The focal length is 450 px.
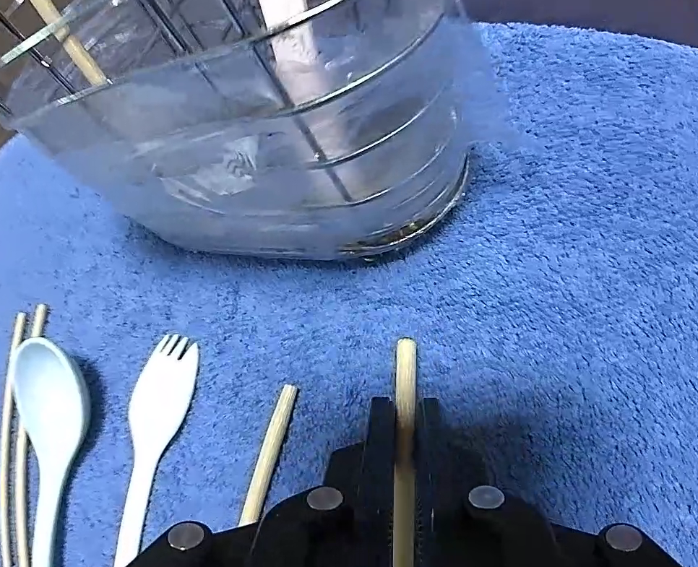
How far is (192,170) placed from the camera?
0.374 feet

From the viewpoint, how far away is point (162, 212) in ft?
0.467

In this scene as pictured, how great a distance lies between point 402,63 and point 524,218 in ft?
0.245

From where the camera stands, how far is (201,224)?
5.61 inches

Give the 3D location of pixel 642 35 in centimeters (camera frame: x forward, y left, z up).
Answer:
(15.5, -13.6, 12.2)

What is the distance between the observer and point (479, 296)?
0.133 m

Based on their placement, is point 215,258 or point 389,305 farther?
point 215,258

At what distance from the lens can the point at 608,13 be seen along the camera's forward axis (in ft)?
0.497

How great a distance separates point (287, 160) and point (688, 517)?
0.491 ft

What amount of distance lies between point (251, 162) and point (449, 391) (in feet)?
0.275

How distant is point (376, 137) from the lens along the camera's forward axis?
10.0cm

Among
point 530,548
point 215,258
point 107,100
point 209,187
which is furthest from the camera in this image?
point 215,258

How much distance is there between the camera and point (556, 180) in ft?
0.458

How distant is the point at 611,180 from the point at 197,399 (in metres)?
0.165

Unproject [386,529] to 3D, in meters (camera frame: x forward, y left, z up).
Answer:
(0.071, -0.006, -0.044)

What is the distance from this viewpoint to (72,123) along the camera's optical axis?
0.102 metres

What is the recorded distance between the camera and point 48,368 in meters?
0.159

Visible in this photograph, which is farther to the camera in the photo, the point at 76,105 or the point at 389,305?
the point at 389,305

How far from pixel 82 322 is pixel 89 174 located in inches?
3.32

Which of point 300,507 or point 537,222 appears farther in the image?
point 537,222

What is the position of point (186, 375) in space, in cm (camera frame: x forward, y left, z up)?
(15.0, 5.9, -3.2)

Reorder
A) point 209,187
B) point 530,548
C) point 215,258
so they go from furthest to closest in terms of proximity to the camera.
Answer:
point 215,258, point 209,187, point 530,548

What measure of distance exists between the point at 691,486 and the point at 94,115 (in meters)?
0.196
